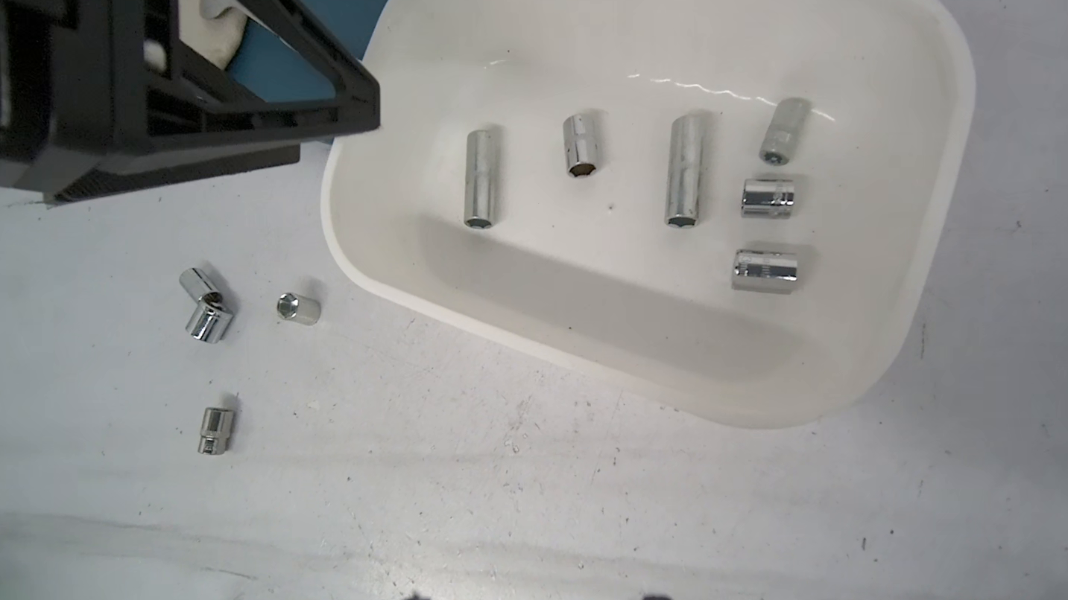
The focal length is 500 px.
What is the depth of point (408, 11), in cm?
24.2
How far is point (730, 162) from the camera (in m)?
0.25
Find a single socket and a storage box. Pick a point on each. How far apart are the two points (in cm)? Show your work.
Single socket: at (298, 308), depth ≈ 29.7 cm
Storage box: at (574, 310), depth ≈ 26.1 cm
Difference across the image ≈ 16.1 cm
Depth difference = 29.7 − 26.1 = 3.6 cm
Total distance = √(difference across the image² + depth difference²) = √(16.1² + 3.6²) = 16.5 cm
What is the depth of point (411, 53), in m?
0.26
